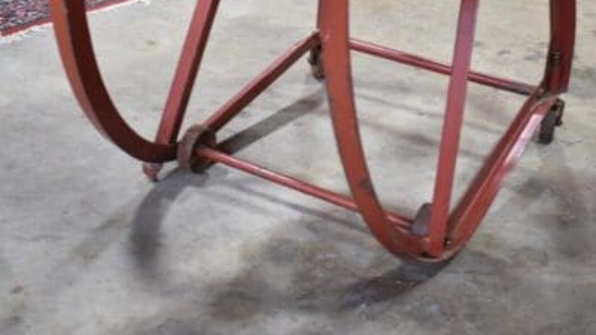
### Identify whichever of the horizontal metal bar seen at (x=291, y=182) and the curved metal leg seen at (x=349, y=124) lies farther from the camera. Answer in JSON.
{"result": "horizontal metal bar"}

